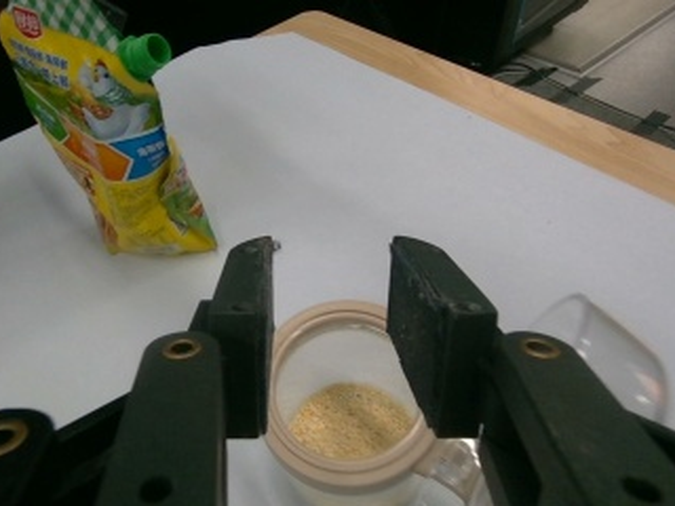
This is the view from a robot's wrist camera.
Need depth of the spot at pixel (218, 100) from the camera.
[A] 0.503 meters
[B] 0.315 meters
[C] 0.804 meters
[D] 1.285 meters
[A] 0.503 meters
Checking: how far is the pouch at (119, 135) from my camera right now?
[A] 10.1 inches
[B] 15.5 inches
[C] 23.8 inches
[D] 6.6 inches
[A] 10.1 inches
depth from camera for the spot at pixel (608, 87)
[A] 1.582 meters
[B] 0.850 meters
[A] 1.582 meters
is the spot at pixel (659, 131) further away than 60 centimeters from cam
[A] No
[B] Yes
[B] Yes
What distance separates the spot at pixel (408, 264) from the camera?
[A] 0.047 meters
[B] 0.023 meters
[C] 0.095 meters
[C] 0.095 meters
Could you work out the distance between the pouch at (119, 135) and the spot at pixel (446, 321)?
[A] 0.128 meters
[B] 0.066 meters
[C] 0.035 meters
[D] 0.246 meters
[D] 0.246 meters
